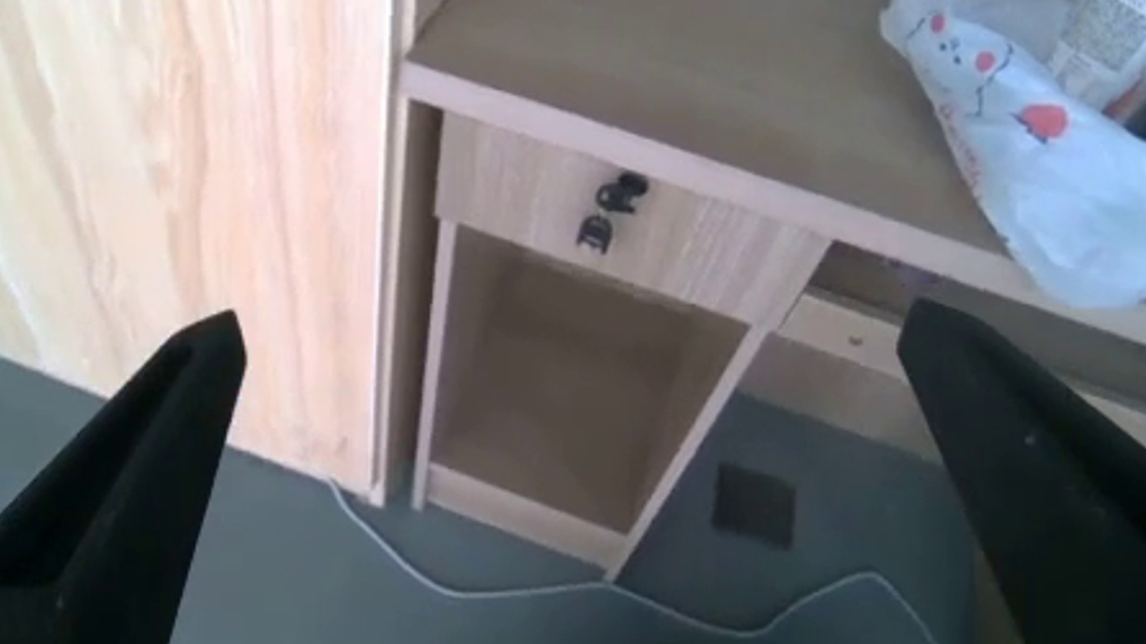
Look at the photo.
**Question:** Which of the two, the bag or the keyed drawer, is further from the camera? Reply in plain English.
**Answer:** The farther one is the keyed drawer.

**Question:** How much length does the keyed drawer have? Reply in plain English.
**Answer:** Looks like 26.3 centimeters.

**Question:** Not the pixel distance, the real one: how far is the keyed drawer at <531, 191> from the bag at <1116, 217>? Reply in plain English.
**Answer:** The distance is about 36.4 centimeters.

